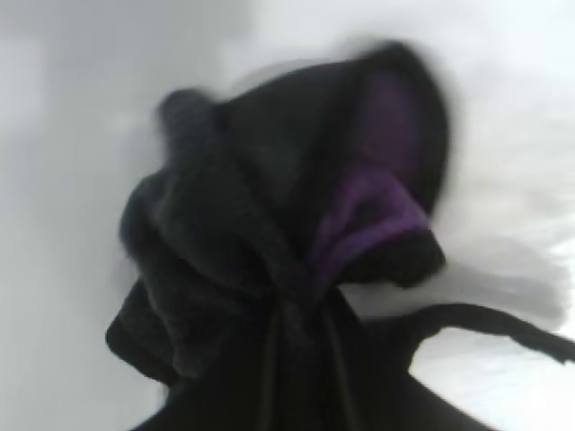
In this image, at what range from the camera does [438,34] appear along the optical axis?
11.0 centimetres

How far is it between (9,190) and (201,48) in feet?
0.229

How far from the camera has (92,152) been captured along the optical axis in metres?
0.128

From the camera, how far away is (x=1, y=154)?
132 millimetres

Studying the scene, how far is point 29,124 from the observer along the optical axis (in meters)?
0.130

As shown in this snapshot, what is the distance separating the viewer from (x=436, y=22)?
11.0cm

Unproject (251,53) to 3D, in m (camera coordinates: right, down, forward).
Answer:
(-0.010, -0.039, 0.117)

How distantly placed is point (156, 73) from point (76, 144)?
0.100 feet

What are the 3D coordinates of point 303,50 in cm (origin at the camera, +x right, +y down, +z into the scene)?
(0.3, -3.9, 11.5)

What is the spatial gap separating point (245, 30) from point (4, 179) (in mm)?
81

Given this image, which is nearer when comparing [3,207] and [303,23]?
[303,23]

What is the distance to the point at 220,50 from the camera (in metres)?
0.118

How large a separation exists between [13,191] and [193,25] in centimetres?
7.1

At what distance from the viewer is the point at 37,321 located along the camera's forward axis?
143mm

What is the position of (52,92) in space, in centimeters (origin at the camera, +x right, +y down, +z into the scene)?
(-6.5, -3.1, 12.7)

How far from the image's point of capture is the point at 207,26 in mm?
118

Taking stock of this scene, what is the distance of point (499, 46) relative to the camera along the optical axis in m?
0.108

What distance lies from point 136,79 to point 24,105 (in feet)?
0.111
